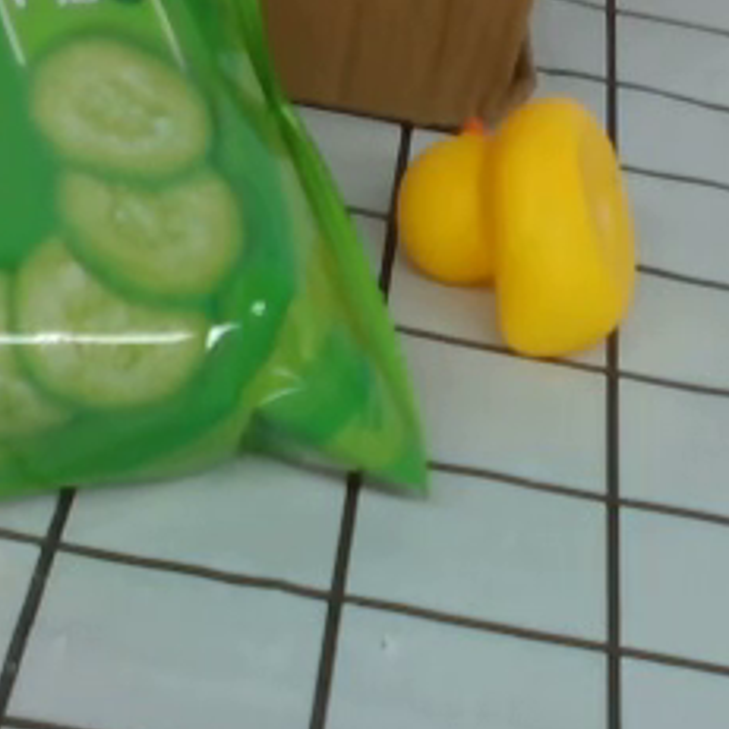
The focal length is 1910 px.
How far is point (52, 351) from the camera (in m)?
0.293
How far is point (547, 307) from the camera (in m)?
0.371
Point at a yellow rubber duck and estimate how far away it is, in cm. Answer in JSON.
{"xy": [515, 206], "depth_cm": 36.7}
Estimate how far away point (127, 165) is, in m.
0.308
